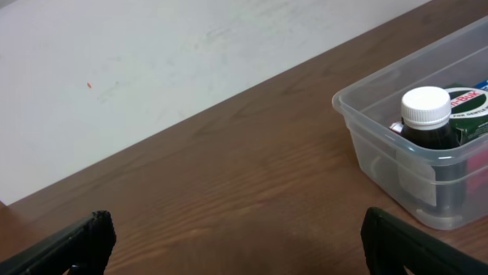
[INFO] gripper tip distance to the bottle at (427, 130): 185 millimeters.
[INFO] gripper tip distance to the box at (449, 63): 334 millimeters.
